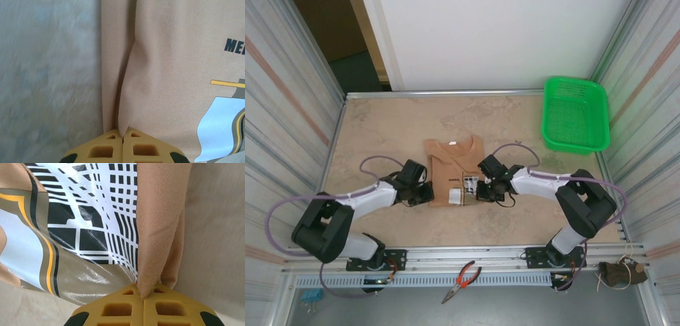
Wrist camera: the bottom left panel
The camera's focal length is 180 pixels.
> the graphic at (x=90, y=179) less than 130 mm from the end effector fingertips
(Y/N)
Y
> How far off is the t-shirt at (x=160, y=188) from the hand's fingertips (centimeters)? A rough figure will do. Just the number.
6
